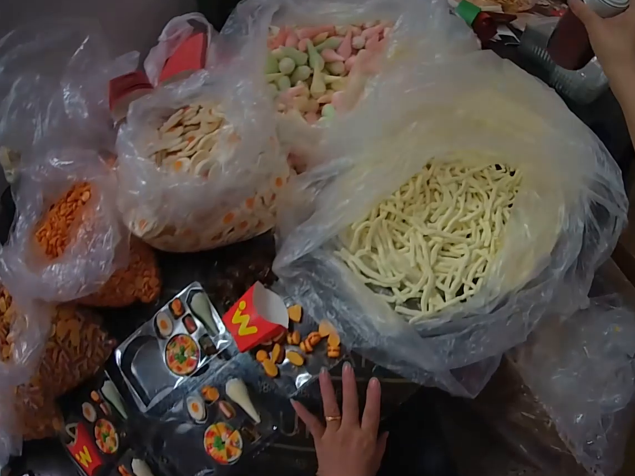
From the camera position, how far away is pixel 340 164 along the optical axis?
0.444m

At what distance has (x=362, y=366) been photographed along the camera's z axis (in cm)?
41.4

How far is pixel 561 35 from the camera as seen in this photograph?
0.312 m

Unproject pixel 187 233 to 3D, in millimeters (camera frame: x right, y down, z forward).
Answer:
(-174, -8, 429)

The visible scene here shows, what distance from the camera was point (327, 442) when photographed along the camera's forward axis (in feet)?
1.141

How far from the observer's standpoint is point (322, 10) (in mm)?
517

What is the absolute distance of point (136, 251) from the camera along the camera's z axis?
1.537 feet

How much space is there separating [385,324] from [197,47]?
58.9 centimetres

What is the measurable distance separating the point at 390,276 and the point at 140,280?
1.250 ft

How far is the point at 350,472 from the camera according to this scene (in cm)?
31.7

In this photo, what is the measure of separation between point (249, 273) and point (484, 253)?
0.332 metres

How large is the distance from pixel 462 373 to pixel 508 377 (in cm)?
23.2

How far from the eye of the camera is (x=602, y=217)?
409 mm

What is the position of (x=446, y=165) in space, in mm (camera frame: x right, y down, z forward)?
(194, -116, 491)

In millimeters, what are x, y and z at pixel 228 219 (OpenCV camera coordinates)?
(-123, -26, 454)

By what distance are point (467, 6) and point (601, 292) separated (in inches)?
31.44

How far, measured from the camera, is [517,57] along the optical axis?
0.621 metres
